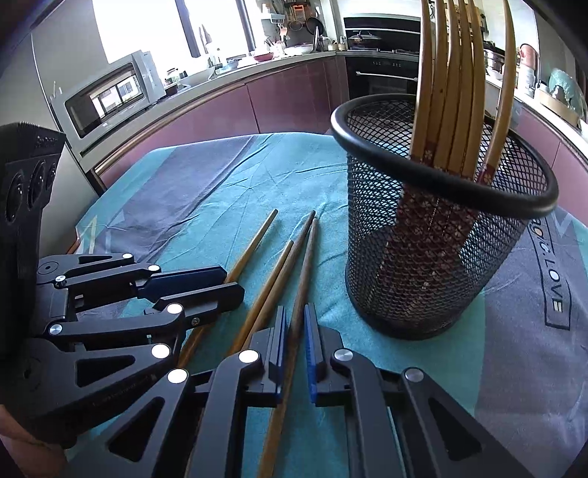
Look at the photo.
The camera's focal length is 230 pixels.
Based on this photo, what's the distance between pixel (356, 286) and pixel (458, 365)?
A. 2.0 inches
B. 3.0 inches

B

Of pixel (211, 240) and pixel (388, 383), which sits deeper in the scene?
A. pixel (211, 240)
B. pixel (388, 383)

A

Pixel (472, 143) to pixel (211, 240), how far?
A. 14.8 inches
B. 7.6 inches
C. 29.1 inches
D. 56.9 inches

B

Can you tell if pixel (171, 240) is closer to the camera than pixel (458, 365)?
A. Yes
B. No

B

